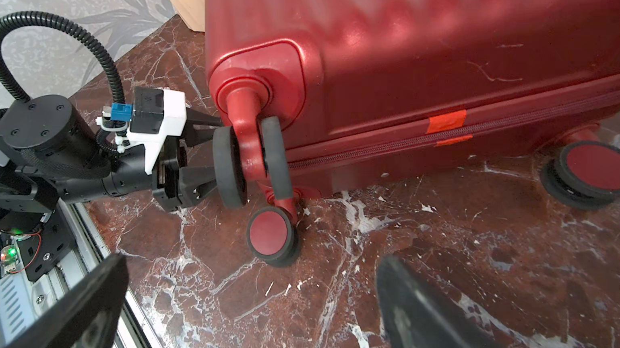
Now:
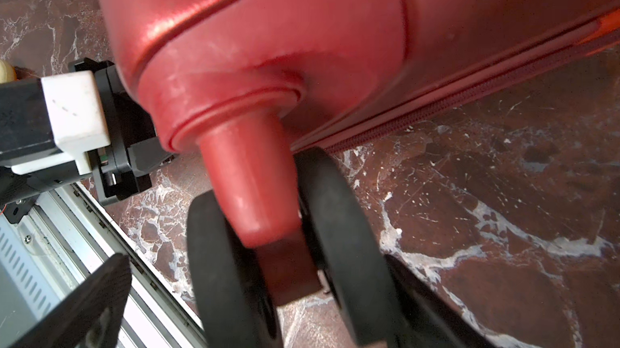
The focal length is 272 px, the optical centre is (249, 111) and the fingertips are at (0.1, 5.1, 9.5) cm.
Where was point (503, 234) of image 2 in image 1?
[488, 327]
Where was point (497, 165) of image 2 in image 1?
[471, 262]
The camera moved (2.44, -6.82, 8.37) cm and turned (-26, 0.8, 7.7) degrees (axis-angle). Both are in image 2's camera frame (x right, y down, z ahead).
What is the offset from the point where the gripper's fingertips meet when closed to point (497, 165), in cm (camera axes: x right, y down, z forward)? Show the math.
Match in image 1: (471, 262)
Lens distortion: small, but non-square pixels can throw off triangulation
Depth by eye ≈ 23.6 cm
Right of the camera ≈ 21.6 cm
Down from the camera ≈ 4.4 cm
Offset = (right, down, depth) - fingertips = (21.6, 4.4, 23.6) - (0.1, 5.1, 9.5) = (21.5, -0.7, 14.1) cm
Between the fingers? no
